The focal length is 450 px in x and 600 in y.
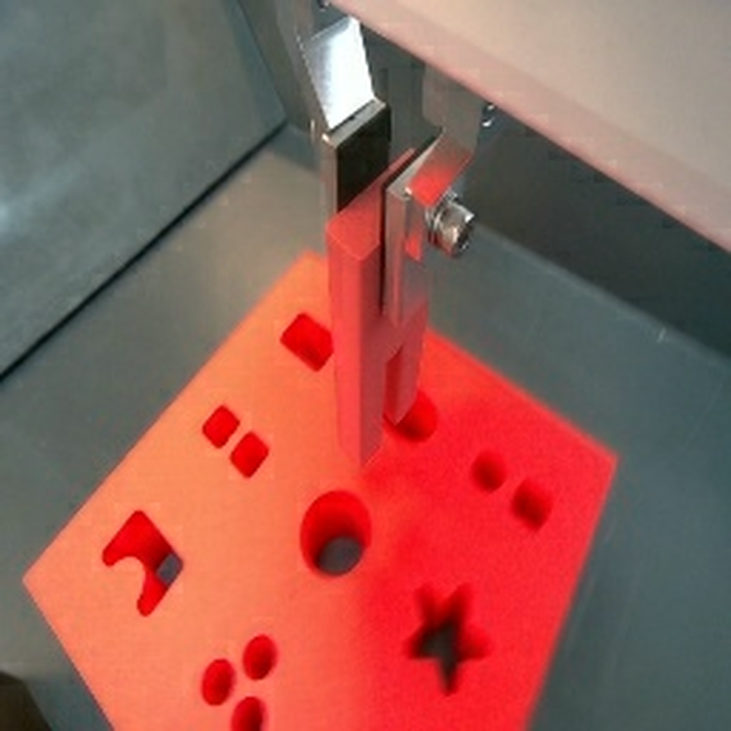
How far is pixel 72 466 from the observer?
313mm

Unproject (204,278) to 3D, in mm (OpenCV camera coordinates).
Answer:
(-136, -58, 395)

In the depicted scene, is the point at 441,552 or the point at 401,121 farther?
the point at 401,121

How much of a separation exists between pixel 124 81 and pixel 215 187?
0.105 metres

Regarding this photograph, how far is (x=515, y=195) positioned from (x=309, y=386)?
221 millimetres

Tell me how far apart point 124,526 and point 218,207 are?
270 millimetres

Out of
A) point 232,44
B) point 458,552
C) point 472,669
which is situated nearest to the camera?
point 472,669

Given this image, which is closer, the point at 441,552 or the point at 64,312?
the point at 441,552

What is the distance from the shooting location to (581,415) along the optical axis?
1.032ft

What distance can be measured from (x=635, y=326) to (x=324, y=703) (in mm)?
309

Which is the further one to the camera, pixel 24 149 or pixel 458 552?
pixel 24 149

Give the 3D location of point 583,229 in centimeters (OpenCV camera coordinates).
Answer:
(17.8, -8.0, 34.8)

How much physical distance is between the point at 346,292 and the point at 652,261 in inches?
11.58

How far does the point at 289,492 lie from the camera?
244 mm

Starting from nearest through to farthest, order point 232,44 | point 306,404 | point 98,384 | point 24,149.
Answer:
1. point 306,404
2. point 98,384
3. point 24,149
4. point 232,44

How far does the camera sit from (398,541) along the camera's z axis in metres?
0.229

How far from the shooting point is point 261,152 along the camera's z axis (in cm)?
47.9

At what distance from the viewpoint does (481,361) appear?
1.117 feet

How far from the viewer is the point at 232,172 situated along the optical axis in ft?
1.524

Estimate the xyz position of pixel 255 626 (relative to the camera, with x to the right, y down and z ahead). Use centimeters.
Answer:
(-4.9, 9.4, 21.3)

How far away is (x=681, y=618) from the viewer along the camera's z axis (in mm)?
251

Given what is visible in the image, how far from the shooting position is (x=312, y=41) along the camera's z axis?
0.112m

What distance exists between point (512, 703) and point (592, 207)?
270 mm
